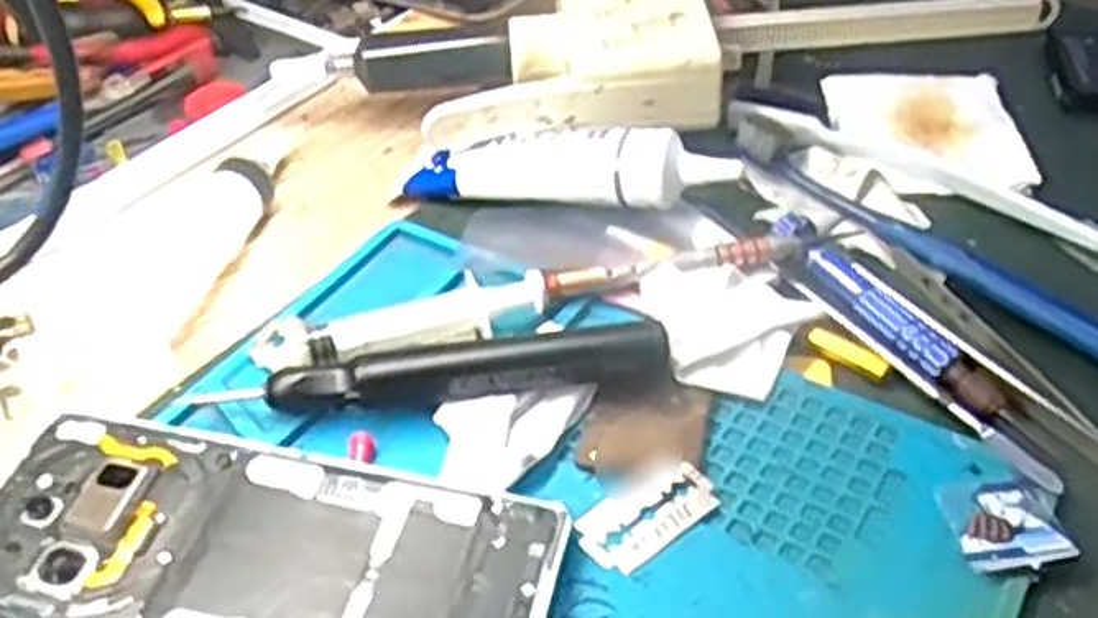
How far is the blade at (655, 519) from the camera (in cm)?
32.9
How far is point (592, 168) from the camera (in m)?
0.423
